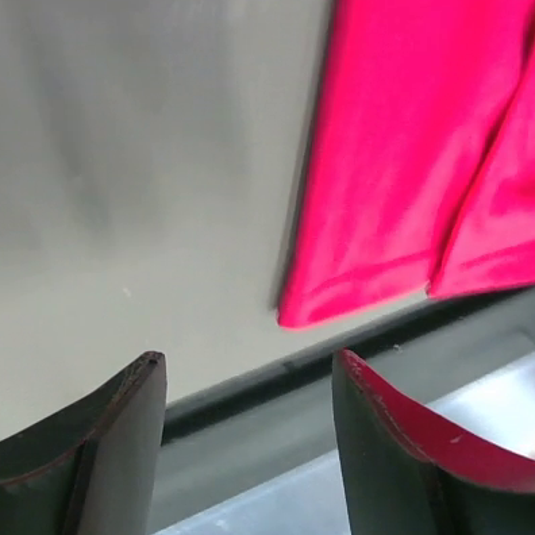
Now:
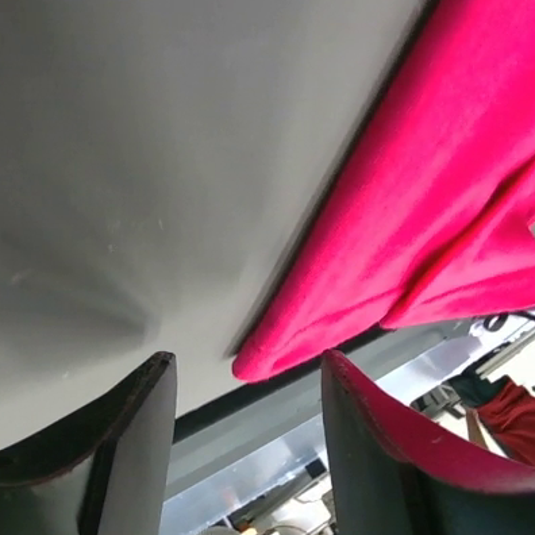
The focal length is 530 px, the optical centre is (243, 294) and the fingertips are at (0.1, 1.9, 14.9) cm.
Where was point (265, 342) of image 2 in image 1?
[295, 286]
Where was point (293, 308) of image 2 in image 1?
[310, 253]
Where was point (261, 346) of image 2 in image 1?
[293, 291]
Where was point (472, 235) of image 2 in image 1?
[478, 189]
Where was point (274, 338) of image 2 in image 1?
[301, 281]
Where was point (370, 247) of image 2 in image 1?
[377, 198]
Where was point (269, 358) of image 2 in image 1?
[304, 305]
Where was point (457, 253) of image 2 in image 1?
[469, 208]
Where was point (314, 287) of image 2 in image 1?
[321, 227]
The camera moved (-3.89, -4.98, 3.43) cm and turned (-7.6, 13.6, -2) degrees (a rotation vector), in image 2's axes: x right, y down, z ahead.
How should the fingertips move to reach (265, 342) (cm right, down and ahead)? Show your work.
Match in image 1: (295, 286)
Lens distortion: small
With the camera's turn undone = (295, 286) rotated by (7.6, -13.6, 2) degrees = (170, 214)
Parallax in y = 214 - 342 = -128 px
Pixels from centre = 214 - 294 = -80 px
Depth = (focal length * move down - pixels from centre * move ahead) / parallax = (530 * (-4.98) - (-80) * 3.43) / (-128) = (-2639.4 - (-274.4)) / (-128) = -2365 / (-128) = 18.5 cm
Right of the camera = (x - centre x) * depth / focal length = (265 - 243) * 18.5 / 530 = 0.8 cm
Down from the camera = (y - centre y) * depth / focal length = (342 - 294) * 18.5 / 530 = 1.7 cm
From the fingertips = (right, down, depth) - fingertips = (0.8, 1.7, 18.5) - (0.1, 1.9, 14.9) = (0.7, -0.2, 3.6) cm
Between the fingers? no
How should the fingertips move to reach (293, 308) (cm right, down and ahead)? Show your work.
Match in image 1: (310, 253)
Lens distortion: small
With the camera's turn undone = (310, 253) rotated by (7.6, -13.6, 2) degrees = (186, 181)
Parallax in y = 181 - 308 = -127 px
Pixels from centre = 181 - 294 = -113 px
Depth = (focal length * move down - pixels from centre * move ahead) / parallax = (530 * (-4.98) - (-113) * 3.43) / (-127) = (-2639.4 - (-387.59)) / (-127) = -2251.81 / (-127) = 17.7 cm
Right of the camera = (x - centre x) * depth / focal length = (293 - 243) * 17.7 / 530 = 1.7 cm
Down from the camera = (y - centre y) * depth / focal length = (308 - 294) * 17.7 / 530 = 0.5 cm
From the fingertips = (right, down, depth) - fingertips = (1.7, 0.5, 17.7) - (0.1, 1.9, 14.9) = (1.6, -1.4, 2.8) cm
Between the fingers? no
